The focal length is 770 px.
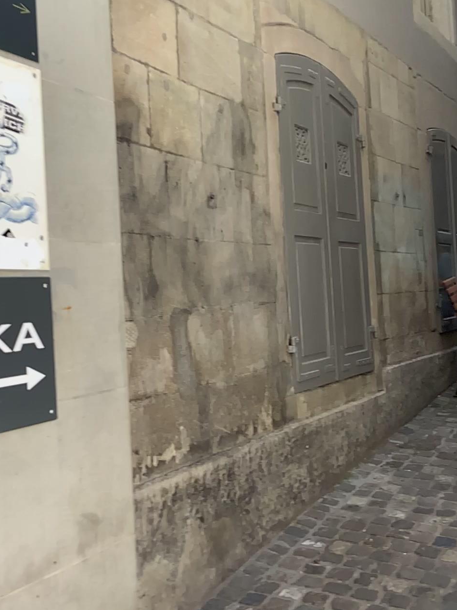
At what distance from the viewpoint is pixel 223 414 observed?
3179mm

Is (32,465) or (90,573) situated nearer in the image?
(32,465)

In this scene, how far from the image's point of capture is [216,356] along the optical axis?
3.16m

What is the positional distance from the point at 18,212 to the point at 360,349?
2.85 meters

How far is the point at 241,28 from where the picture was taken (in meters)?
3.47

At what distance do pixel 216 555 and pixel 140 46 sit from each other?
1.97 m

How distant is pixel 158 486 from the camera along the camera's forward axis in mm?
2731

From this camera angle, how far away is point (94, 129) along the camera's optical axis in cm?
238

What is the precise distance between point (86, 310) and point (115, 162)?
21.5 inches

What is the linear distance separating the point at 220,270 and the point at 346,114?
1783 mm

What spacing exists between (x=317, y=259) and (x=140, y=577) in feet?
6.63

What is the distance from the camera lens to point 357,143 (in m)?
4.63

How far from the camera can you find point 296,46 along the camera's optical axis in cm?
398

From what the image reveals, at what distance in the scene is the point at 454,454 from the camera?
434 cm

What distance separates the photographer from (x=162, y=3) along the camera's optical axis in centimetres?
292

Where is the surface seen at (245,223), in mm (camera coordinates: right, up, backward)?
(75, 365, -3420)

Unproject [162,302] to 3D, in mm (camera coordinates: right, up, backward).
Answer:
(-245, 8, -2836)

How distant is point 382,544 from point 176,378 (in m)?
1.17

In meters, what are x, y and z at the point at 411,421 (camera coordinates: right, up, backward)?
(1.18, -0.76, -5.04)
